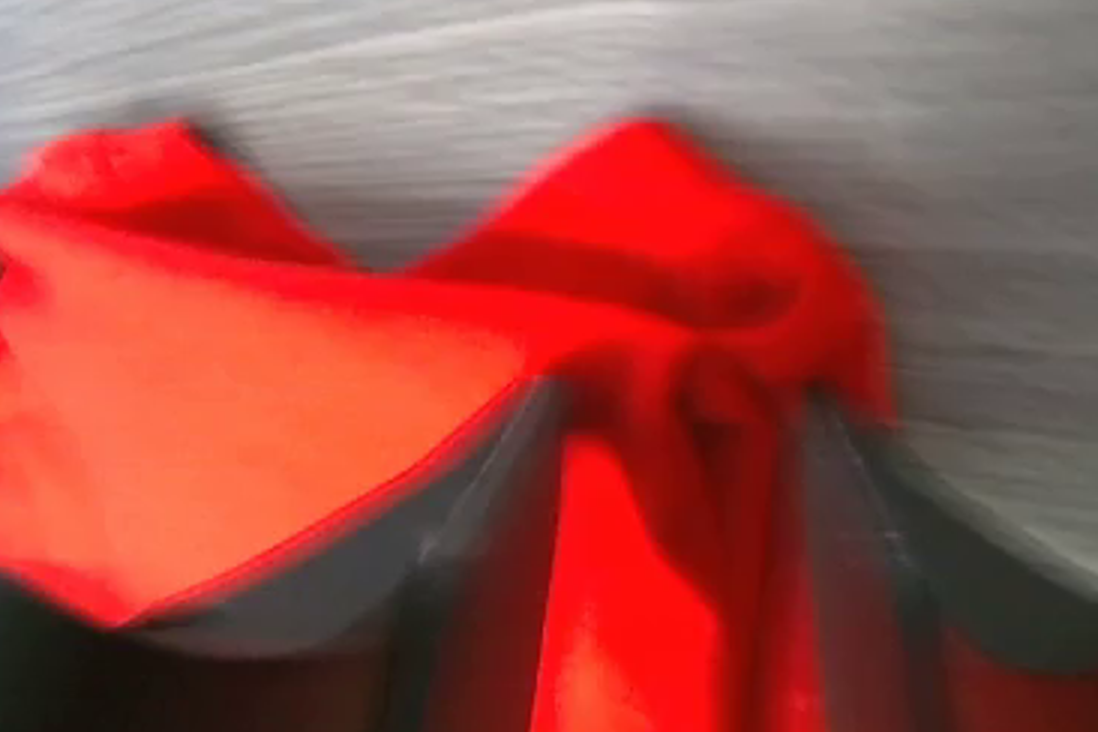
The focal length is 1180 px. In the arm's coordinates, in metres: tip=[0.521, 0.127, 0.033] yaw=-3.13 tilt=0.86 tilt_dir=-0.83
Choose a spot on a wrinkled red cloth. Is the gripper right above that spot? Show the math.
Wrinkled red cloth: at (196, 394)
Going straight down, the gripper lands at: (675, 407)
Error right in the image ≈ -0.117 m
Error up in the image ≈ -0.028 m
Image right, in the arm's axes = (cos(yaw), sin(yaw)) = (cos(-3.13), sin(-3.13)) = (-1.000, -0.012)
Image up, in the arm's axes = (-sin(yaw), cos(yaw)) = (0.012, -1.000)
Move = error right · image right + error up · image up = -0.117 · (-1.000, -0.012) + (-0.028) · (0.012, -1.000) = (0.117, 0.029) m
Goal = tip + move = (0.521, 0.127) + (0.117, 0.029) = (0.638, 0.156) m
Length of the move = √(0.117² + 0.029²) = 0.121 m
Lined up (within 0.02 m)? 0.121 ≥ 0.02, so no
